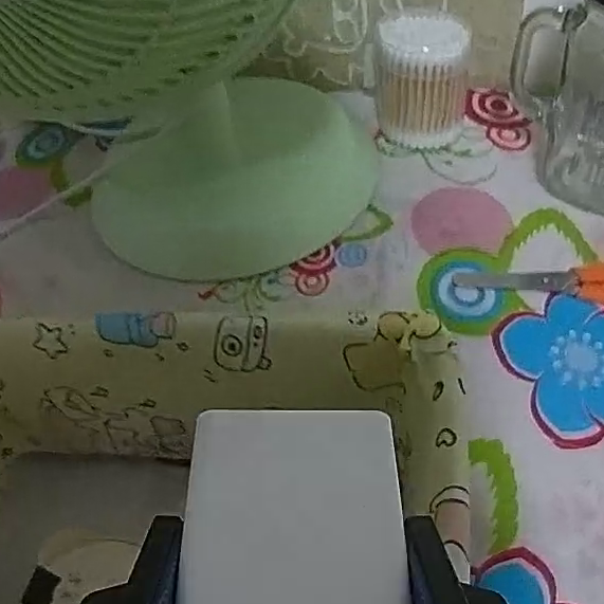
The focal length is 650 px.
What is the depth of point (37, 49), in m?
0.189
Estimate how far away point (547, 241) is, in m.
0.335
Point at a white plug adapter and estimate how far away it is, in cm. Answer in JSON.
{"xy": [294, 561], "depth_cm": 10.3}
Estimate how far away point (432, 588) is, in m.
0.094
